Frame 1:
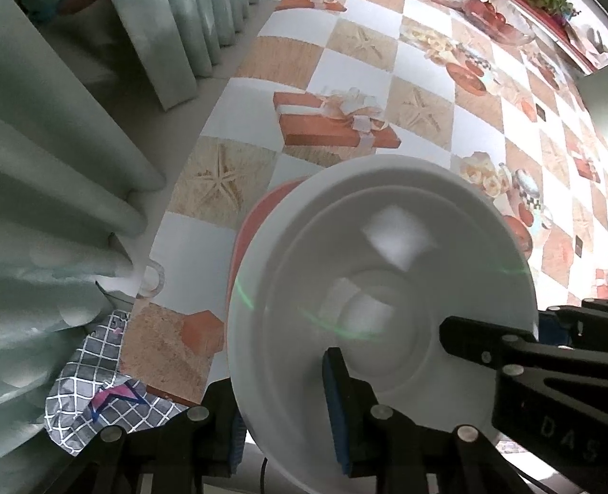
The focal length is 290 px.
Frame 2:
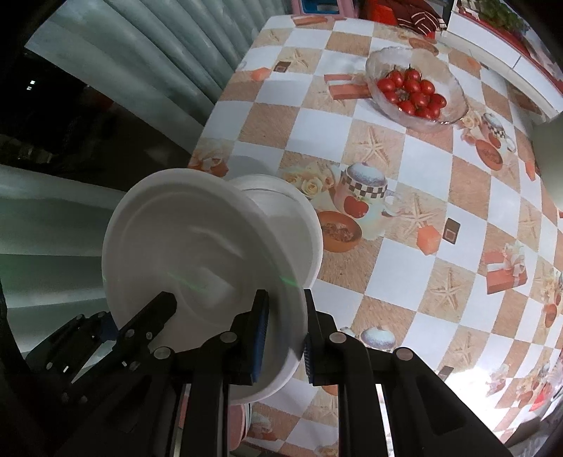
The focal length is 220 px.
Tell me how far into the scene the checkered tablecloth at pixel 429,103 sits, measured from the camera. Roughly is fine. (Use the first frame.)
225 millimeters
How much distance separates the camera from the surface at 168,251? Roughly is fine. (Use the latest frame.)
133 millimeters
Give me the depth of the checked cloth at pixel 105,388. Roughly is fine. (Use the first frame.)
429 millimeters
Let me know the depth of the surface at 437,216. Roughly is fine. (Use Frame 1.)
114 millimeters
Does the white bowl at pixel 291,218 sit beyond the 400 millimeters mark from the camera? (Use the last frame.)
No
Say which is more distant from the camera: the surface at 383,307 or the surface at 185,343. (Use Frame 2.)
The surface at 383,307
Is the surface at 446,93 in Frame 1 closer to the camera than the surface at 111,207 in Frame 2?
Yes
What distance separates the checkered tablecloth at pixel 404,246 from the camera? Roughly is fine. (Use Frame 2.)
197 millimeters
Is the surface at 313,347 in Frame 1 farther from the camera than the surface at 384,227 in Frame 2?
No
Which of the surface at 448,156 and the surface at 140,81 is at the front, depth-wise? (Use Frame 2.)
The surface at 448,156
